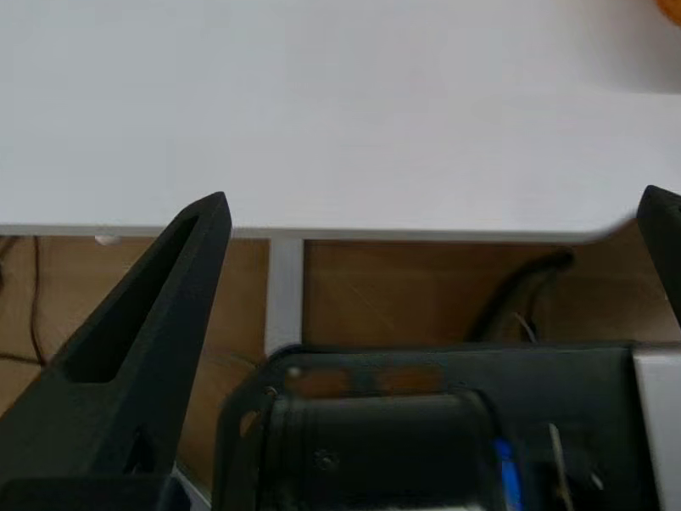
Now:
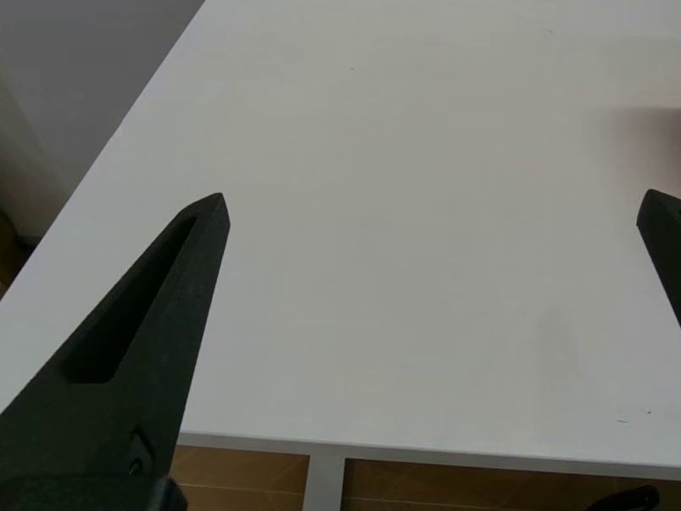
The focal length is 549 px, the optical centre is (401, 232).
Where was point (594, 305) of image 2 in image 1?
[514, 100]
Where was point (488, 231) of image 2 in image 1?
[421, 31]
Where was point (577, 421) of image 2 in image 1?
[491, 201]
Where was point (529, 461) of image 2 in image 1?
[450, 233]
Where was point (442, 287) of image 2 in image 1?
[377, 88]
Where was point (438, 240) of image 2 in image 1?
[372, 42]
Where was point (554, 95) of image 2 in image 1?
out of view
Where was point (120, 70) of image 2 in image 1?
out of view
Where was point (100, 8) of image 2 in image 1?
out of view
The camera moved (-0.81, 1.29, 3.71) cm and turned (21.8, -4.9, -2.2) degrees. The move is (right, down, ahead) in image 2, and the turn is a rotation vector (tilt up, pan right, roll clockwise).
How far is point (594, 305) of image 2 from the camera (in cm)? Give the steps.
In image 1: (514, 100)
Lens distortion: small
With the camera's turn undone = (514, 100) rotated by (-21.8, 4.9, 2.2) degrees = (563, 317)
Shift in x = 563 - 594 = -31 px
Pixels from centre = 563 - 401 = 162 px
Depth = (focal length * move right - pixels from centre * move ahead) / shift = (549 * (-0.81) - 162 * 3.71) / (-31) = (-444.69 - 601.02) / (-31) = -1045.71 / (-31) = 33.7 cm
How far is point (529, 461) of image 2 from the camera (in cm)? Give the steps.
In image 1: (450, 233)
Lens distortion: small
With the camera's turn undone = (450, 233) rotated by (-21.8, 4.9, 2.2) degrees = (500, 457)
Shift in x = 500 - 529 = -29 px
Pixels from centre = 500 - 401 = 99 px
Depth = (focal length * move right - pixels from centre * move ahead) / shift = (549 * (-0.81) - 99 * 3.71) / (-29) = (-444.69 - 367.29) / (-29) = -811.98 / (-29) = 28.0 cm
